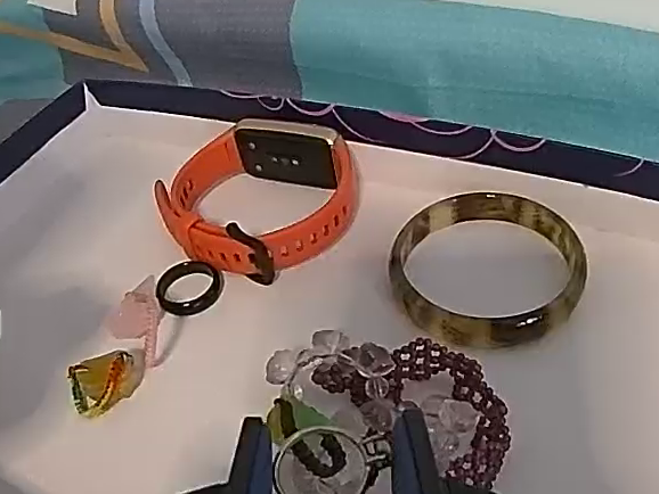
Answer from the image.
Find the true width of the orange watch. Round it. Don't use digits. Seven centimetres.
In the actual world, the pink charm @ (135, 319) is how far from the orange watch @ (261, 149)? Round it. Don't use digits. Eight centimetres.
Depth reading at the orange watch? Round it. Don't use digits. Twenty-six centimetres.
